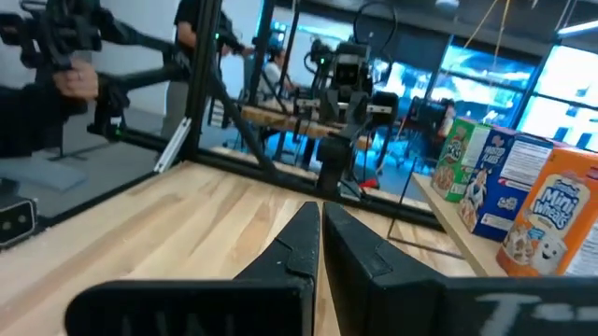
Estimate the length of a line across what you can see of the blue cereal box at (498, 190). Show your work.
Real size ≈ 12.1 cm
Endpoints: (480, 235), (523, 135)
Size in pixels = √((523 - 480)² + (235 - 135)²) = 109 px
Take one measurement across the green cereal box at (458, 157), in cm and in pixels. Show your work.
Real size ≈ 12.1 cm
Endpoints: (442, 196), (474, 121)
Size in pixels = √((474 - 442)² + (196 - 121)²) = 82 px
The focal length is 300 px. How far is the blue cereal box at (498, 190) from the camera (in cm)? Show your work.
Distance from the camera = focal length × real size / size in pixels = 300 × 12.1 / 109 = 33.3 cm
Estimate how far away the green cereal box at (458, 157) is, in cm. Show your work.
Distance from the camera = focal length × real size / size in pixels = 300 × 12.1 / 82 = 44.3 cm
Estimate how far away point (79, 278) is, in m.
0.343
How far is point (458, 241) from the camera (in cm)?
33.8
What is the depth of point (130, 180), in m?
0.608
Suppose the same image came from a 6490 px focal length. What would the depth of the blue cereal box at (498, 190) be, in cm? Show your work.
Distance from the camera = focal length × real size / size in pixels = 6490 × 12.1 / 109 = 720.4 cm
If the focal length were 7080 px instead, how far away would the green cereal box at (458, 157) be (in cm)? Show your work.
Distance from the camera = focal length × real size / size in pixels = 7080 × 12.1 / 82 = 1044.7 cm
